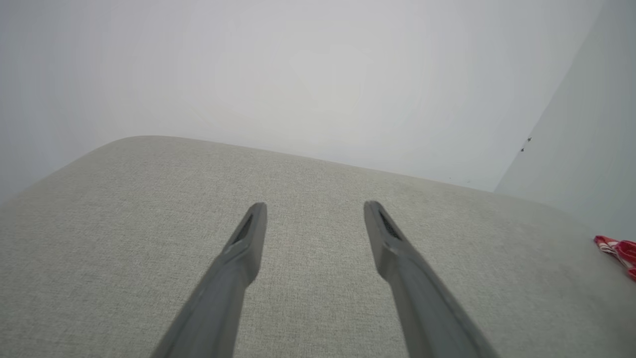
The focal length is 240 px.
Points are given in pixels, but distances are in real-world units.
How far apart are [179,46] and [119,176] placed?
14.51 inches

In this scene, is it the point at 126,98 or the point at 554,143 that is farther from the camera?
the point at 554,143

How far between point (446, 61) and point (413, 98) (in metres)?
0.116

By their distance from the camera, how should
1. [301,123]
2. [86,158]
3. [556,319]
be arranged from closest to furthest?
1. [556,319]
2. [86,158]
3. [301,123]

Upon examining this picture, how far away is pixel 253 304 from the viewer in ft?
0.713

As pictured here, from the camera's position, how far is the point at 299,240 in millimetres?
290

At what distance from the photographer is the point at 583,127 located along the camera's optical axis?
28.73 inches

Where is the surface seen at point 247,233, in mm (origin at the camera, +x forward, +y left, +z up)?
(86, 25, -23)

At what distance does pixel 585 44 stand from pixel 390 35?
0.538m

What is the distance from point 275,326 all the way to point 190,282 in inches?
3.49

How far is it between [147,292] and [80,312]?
0.158 feet

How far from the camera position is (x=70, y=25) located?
0.524 metres

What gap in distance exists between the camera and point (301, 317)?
216 mm

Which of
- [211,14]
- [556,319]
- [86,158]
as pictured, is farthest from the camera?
[211,14]

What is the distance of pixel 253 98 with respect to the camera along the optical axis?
0.631 m

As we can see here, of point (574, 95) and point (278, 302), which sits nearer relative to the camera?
point (278, 302)

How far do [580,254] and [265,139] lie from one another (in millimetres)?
690

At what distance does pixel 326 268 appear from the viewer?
0.264 meters

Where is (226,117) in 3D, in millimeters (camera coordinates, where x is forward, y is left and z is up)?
(648, 242, 134)

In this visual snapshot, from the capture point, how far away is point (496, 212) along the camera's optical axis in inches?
18.10

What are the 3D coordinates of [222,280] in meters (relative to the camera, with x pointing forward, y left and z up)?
(0.068, 0.027, -0.032)

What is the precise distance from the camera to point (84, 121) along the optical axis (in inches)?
24.61

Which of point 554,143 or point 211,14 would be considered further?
point 554,143
